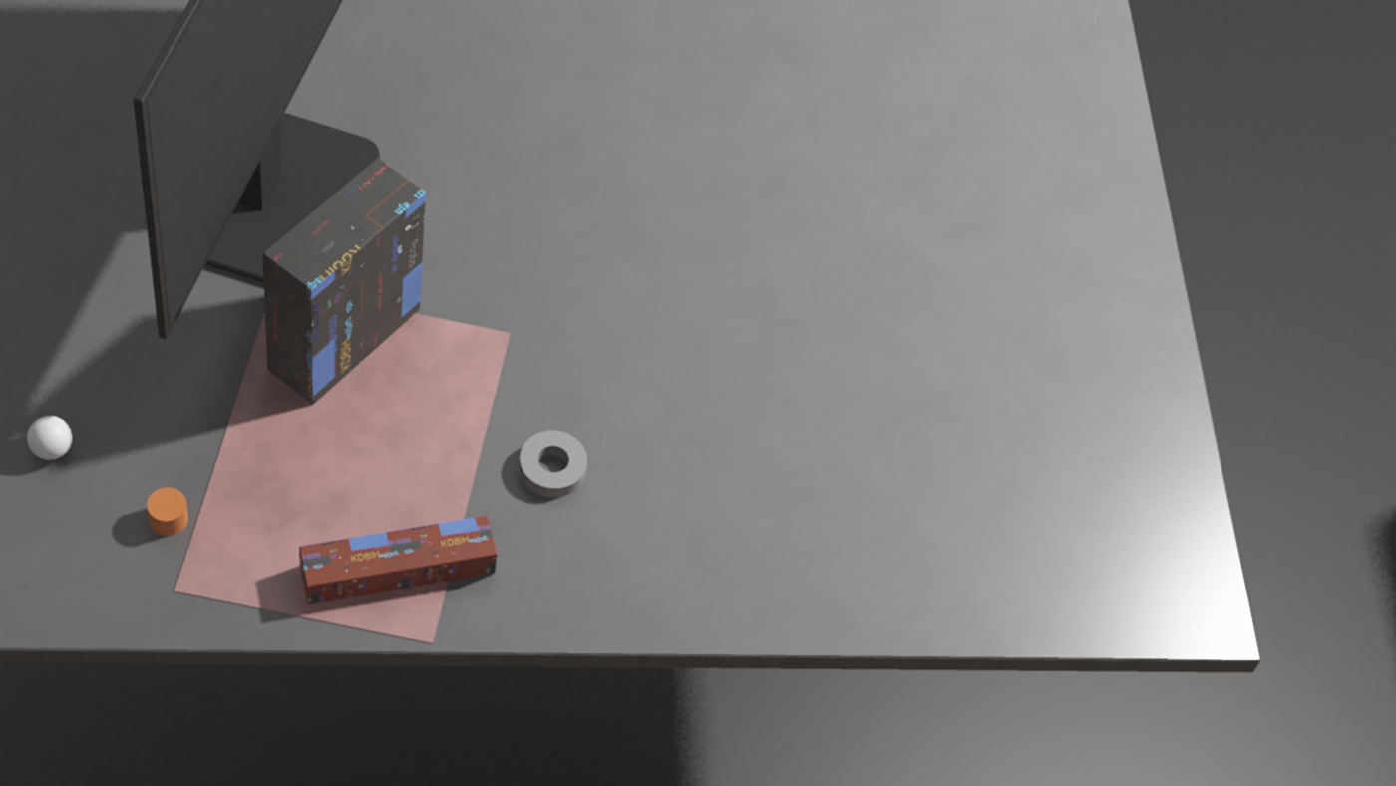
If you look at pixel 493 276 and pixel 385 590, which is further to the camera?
pixel 493 276

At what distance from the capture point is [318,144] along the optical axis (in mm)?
2651

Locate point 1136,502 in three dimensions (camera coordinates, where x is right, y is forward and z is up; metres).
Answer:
(0.462, 2.541, -0.115)

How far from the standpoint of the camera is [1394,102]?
4.187 metres

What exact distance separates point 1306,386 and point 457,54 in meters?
1.678

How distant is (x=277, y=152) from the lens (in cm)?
257.9

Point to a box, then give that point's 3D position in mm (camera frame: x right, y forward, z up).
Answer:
[397,560], at (-293, 2348, -163)

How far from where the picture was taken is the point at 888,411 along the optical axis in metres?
2.565

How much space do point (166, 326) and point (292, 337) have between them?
0.132 m

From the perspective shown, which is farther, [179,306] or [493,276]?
[493,276]

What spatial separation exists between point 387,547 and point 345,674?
1.034 meters

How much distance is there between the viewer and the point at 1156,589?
2486mm

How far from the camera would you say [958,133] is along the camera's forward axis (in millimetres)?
2791

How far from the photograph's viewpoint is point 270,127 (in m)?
2.481

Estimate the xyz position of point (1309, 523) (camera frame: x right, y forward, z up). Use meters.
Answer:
(0.934, 3.683, -0.199)

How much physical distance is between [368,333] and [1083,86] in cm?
92.8

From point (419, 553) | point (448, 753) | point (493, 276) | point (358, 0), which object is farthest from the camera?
point (448, 753)

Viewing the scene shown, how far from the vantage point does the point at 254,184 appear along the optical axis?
8.389ft
